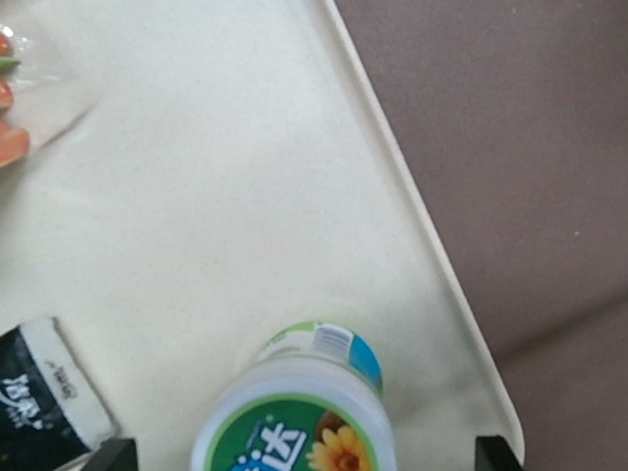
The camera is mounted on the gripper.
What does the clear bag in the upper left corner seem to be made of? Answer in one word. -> Plastic
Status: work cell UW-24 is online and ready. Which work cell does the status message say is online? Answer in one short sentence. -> The work cell that is online is UW-24.
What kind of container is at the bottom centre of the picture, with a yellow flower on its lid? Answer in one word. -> Bottle
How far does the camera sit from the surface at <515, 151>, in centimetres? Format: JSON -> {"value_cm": 21.9}
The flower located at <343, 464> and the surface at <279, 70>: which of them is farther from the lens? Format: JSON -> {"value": "surface at <279, 70>"}
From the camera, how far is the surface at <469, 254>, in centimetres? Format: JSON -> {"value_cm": 22.2}
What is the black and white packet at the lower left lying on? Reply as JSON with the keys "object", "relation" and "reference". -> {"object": "black and white packet", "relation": "on", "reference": "white tray"}
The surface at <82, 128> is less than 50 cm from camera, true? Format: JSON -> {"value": true}
